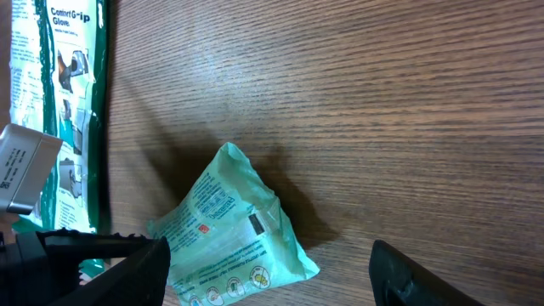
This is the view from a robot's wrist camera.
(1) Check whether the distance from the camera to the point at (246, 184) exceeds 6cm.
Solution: yes
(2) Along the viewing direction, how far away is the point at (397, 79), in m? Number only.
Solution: 0.126
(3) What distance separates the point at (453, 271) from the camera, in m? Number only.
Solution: 0.127
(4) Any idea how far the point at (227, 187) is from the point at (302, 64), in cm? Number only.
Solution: 7.6
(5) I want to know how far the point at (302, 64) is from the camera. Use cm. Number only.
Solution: 14.5
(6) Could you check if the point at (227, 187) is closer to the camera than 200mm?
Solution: yes
